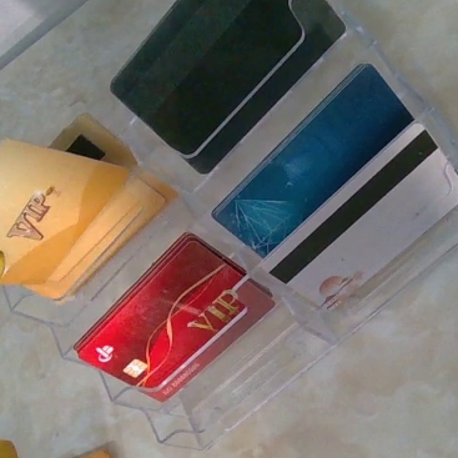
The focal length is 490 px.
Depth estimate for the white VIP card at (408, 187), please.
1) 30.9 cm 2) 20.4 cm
2
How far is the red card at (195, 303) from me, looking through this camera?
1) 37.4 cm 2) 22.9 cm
2
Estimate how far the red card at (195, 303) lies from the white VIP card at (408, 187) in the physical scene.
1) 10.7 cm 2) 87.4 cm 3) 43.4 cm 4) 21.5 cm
1
